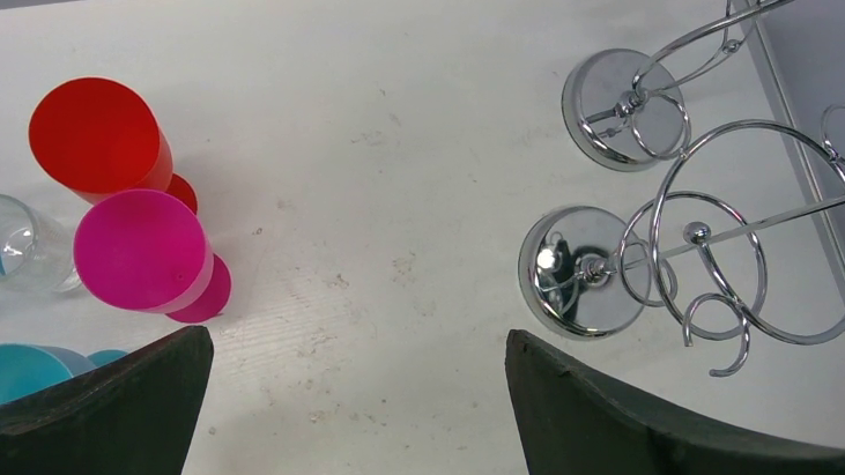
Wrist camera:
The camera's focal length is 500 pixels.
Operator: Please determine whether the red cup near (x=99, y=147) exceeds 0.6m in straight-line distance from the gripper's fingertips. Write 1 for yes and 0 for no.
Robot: 0
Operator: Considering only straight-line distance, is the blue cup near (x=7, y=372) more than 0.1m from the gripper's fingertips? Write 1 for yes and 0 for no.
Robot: 1
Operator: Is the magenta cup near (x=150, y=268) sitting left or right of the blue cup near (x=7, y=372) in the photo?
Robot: right
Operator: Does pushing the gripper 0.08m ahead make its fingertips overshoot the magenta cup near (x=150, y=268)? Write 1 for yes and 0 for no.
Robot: 0
